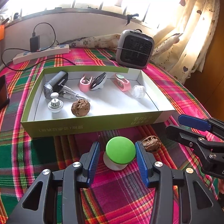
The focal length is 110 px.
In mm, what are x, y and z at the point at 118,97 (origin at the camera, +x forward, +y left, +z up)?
(213, -13, 30)

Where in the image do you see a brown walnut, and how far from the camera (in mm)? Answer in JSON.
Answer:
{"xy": [80, 108], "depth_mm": 141}

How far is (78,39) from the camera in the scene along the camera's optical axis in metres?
0.415

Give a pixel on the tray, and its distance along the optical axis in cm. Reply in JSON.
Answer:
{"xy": [89, 124], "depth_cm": 13.0}

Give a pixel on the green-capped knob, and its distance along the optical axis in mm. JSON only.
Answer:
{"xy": [120, 149], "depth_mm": 106}

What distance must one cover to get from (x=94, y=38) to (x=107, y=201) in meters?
0.560

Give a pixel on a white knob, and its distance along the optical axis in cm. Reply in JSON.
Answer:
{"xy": [55, 105], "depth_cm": 14.4}

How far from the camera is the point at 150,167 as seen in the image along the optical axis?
71 mm

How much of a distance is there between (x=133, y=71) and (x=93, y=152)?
226 mm

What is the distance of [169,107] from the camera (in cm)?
18.1

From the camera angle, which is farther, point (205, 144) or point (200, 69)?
point (200, 69)

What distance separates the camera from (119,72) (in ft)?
0.814

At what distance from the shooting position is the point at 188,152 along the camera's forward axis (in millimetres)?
155

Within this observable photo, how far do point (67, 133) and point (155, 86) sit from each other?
0.195 m

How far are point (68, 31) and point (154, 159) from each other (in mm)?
582

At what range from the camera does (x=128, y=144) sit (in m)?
0.113

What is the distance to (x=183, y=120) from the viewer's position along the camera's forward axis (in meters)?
0.148

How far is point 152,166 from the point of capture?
2.87 inches

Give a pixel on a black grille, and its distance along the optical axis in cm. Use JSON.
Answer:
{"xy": [135, 49], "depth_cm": 29.5}

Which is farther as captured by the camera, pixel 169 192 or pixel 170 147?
pixel 170 147

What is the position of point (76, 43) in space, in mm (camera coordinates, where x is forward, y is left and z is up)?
(413, 171, 329)

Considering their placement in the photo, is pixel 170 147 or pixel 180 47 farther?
pixel 180 47
